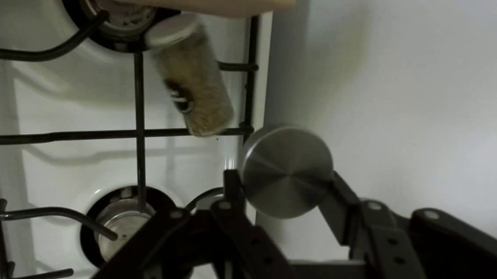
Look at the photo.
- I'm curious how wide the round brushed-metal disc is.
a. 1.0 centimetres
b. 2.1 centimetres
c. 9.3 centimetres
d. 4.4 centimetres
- d
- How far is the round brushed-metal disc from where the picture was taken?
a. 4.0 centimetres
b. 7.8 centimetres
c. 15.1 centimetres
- c
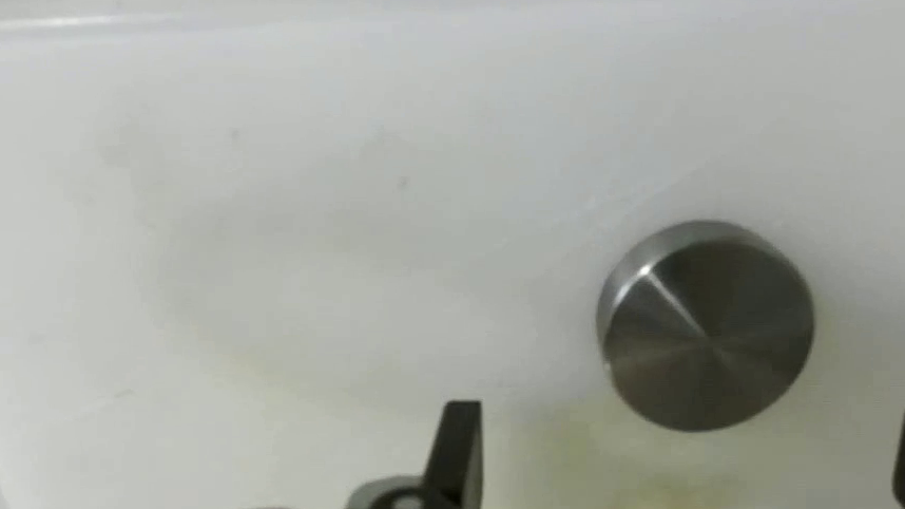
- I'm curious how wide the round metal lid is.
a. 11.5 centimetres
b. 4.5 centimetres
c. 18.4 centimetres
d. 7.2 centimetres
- b
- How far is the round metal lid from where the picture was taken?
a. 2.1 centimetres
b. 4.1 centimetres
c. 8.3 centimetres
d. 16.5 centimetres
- d
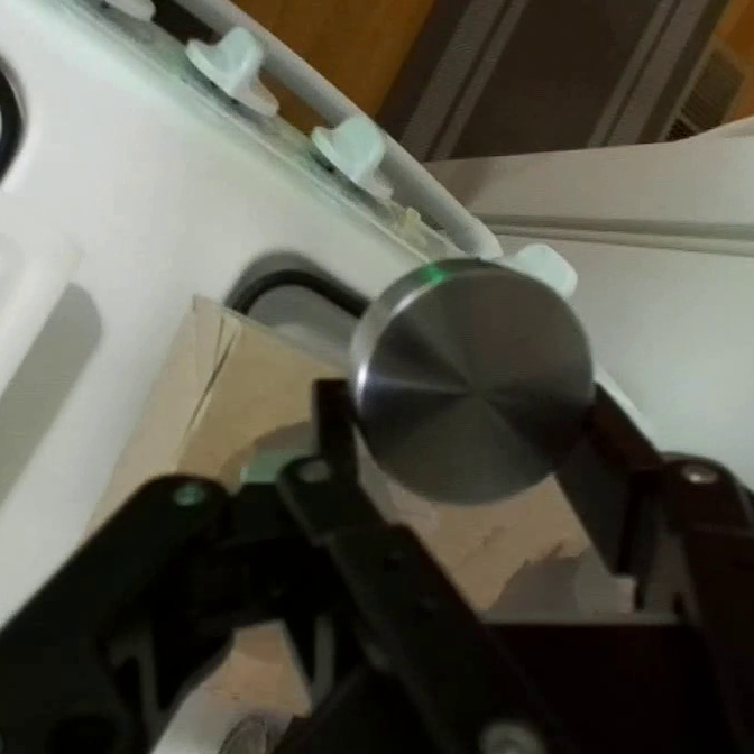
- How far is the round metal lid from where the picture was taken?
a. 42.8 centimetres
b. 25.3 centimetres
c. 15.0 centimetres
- c
